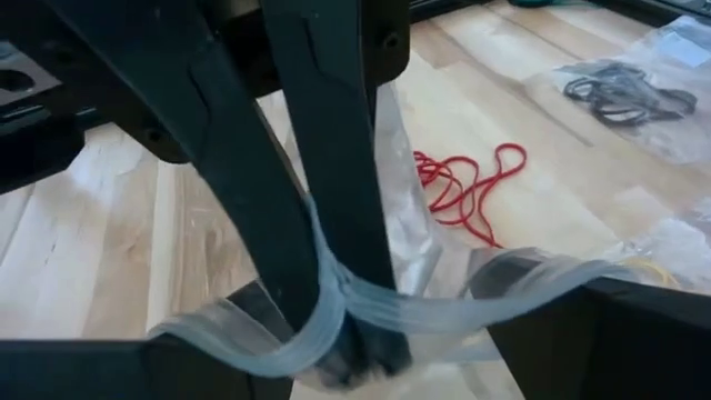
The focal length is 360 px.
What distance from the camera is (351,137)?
0.051m

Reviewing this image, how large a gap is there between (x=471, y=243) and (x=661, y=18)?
0.348 meters

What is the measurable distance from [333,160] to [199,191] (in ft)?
1.004

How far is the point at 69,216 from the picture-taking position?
1.084 ft

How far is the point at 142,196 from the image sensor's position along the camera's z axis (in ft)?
1.090

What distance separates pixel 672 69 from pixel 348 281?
16.40 inches

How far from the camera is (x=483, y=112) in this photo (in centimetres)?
33.1

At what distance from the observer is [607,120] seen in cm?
29.7

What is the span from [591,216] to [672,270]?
5.2cm

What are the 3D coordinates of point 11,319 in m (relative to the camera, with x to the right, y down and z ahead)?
(-0.254, 0.086, 0.263)

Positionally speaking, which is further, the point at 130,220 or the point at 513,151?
the point at 130,220

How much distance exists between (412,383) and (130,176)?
32.9cm

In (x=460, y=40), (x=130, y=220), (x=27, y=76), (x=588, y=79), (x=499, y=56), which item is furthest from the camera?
(x=460, y=40)

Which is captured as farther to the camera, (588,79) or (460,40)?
(460,40)

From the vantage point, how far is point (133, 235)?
0.984 ft

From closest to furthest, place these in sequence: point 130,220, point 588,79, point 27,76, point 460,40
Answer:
point 27,76 < point 130,220 < point 588,79 < point 460,40

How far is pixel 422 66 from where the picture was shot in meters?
0.403

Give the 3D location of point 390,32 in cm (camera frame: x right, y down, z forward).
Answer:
(0.8, -4.1, 8.5)

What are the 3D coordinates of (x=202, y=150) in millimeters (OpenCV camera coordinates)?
(-22, -7, 51)

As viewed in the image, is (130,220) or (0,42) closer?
(0,42)

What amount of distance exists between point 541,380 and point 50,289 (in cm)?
34.2

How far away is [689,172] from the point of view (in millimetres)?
251

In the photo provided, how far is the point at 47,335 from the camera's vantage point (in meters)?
0.248
